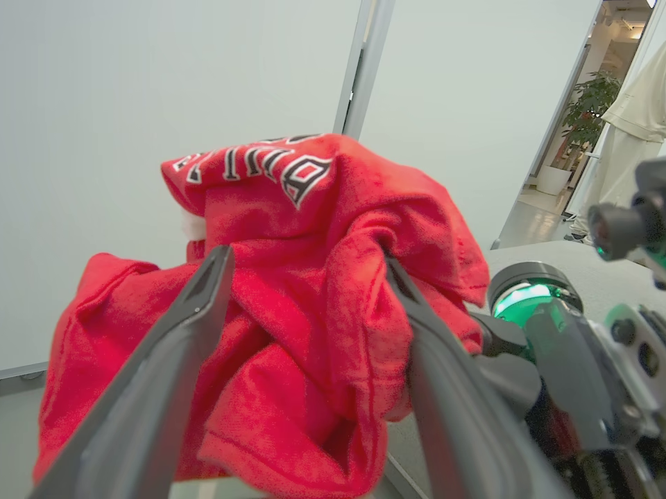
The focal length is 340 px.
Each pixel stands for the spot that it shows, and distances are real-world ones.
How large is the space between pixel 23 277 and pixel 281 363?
62.6 centimetres

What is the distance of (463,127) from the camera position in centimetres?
101.2

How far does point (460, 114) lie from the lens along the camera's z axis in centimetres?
97.7

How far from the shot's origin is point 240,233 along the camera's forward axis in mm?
112

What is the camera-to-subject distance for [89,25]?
39.7cm

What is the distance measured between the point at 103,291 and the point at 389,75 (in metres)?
0.812

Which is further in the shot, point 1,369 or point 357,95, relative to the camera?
point 357,95

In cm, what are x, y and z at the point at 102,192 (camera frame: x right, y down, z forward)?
(-37.7, -9.4, 50.7)

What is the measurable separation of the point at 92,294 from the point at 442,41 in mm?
936

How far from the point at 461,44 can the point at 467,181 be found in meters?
0.438

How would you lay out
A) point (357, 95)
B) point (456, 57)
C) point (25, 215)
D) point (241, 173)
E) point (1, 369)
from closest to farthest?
point (241, 173)
point (25, 215)
point (1, 369)
point (357, 95)
point (456, 57)

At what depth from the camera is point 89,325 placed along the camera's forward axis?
0.105m

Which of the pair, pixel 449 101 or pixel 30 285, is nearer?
pixel 30 285

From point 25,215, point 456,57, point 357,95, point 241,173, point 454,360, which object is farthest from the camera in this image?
point 456,57

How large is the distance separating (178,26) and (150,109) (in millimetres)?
131

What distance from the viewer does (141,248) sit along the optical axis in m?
0.589

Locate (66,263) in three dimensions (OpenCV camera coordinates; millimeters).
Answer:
(-451, 25, 519)

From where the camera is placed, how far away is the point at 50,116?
41.8 cm

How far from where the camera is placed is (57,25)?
37.5 cm

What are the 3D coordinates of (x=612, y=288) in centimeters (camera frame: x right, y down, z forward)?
(58.6, 8.2, 76.8)

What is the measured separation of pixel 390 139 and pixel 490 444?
2.869ft

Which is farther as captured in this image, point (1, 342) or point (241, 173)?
point (1, 342)

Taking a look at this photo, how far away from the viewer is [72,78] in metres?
0.414
